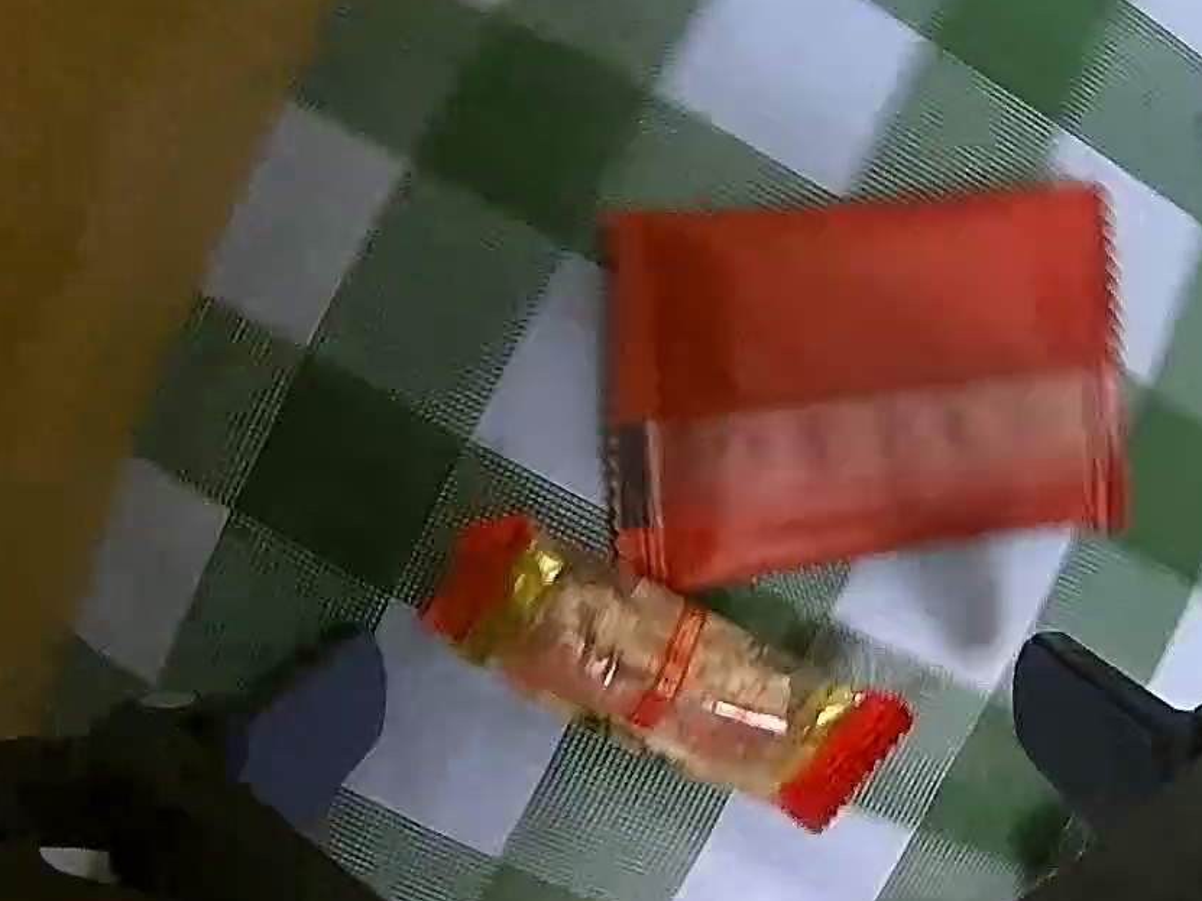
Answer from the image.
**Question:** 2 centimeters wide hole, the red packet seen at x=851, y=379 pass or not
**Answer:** No.

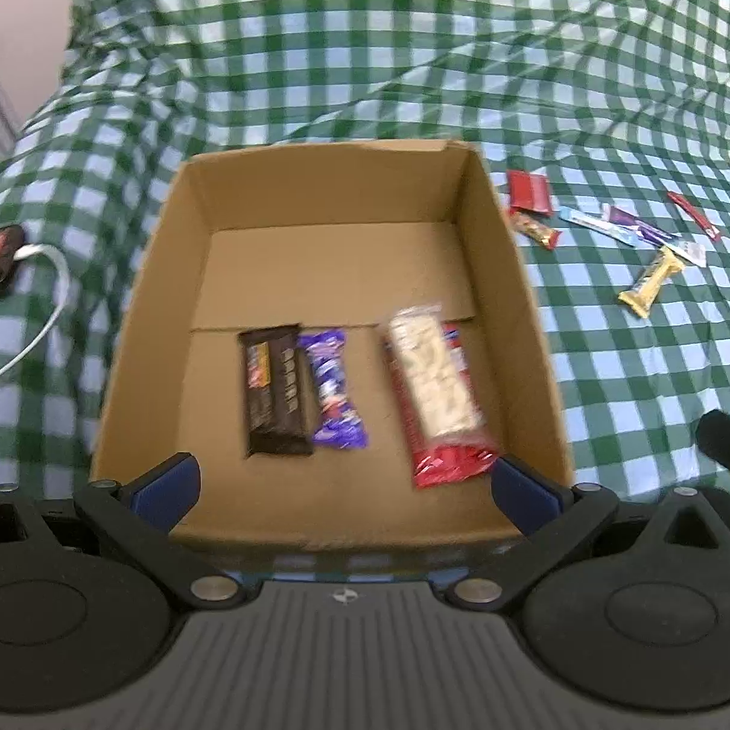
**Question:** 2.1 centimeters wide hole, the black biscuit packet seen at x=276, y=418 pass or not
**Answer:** No.

